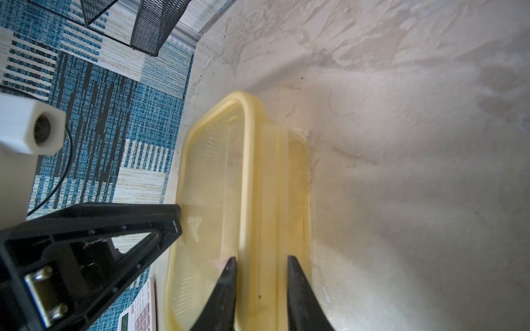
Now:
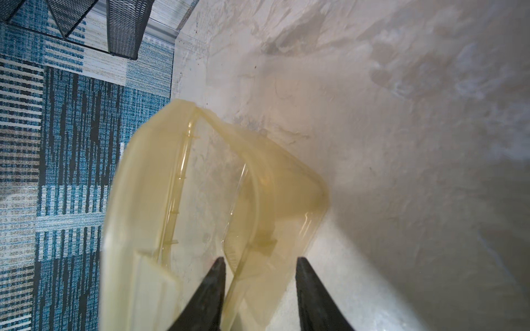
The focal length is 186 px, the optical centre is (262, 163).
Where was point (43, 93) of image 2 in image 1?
[53, 78]
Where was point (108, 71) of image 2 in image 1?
[124, 65]
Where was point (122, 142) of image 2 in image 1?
[128, 139]
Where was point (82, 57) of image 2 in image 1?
[99, 47]
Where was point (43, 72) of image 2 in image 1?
[57, 57]
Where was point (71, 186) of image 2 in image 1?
[67, 179]
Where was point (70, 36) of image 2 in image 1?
[91, 25]
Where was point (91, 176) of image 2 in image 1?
[90, 171]
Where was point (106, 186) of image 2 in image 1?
[104, 183]
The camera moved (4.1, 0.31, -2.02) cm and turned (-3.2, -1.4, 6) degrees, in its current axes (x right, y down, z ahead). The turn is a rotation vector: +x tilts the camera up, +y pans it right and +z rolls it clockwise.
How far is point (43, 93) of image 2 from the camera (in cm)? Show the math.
In image 1: (53, 78)
Lens distortion: small, but non-square pixels can throw off triangulation
Depth ≈ 41.5 cm
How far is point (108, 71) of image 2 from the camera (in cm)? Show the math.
In image 1: (124, 65)
Lens distortion: small, but non-square pixels can throw off triangulation
Depth ≈ 47.8 cm
